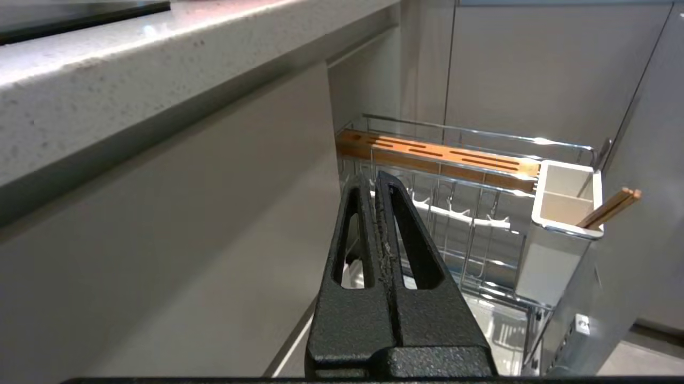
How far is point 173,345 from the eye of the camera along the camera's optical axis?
0.313m

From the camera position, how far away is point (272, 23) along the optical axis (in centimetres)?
28.3

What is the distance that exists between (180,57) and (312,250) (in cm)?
33.6

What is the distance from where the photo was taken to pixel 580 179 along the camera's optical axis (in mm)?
524

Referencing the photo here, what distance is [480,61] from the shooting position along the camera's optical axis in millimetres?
650

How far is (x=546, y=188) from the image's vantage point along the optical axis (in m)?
0.546

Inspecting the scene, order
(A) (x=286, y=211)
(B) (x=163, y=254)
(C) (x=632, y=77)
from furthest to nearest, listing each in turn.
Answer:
(C) (x=632, y=77), (A) (x=286, y=211), (B) (x=163, y=254)

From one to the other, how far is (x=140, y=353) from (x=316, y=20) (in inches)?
13.40

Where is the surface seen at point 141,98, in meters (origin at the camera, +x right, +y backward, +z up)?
(-0.117, -0.201, 0.058)

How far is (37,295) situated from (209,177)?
0.141 m

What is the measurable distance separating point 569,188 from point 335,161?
36.8cm

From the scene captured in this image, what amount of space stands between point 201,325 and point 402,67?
558 mm

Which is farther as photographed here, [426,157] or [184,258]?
[426,157]

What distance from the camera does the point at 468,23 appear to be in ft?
2.035

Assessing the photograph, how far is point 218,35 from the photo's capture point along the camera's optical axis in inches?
9.38

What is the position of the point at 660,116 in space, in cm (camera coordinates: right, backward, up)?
(43.1, -45.9, 10.9)

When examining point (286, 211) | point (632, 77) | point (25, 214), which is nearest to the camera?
point (25, 214)

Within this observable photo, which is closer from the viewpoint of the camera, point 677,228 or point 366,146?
point 677,228

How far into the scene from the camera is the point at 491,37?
61.8cm

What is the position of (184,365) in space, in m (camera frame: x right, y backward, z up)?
(-0.152, -0.332, -0.163)

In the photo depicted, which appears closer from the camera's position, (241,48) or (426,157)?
(241,48)

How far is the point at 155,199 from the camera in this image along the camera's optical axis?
262mm

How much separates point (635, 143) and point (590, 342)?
0.314 meters
